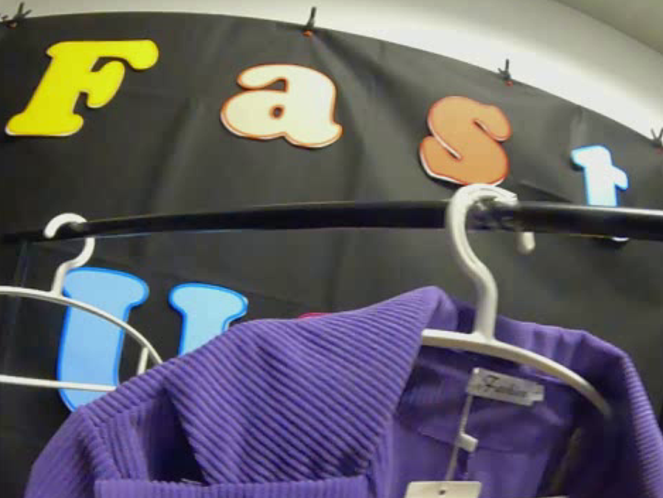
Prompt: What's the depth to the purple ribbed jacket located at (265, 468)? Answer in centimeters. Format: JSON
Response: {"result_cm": 14.9}

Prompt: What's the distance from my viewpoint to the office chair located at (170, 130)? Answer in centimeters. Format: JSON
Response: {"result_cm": null}

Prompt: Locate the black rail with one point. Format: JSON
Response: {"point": [632, 221]}

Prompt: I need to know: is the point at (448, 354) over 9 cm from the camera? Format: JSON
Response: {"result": true}

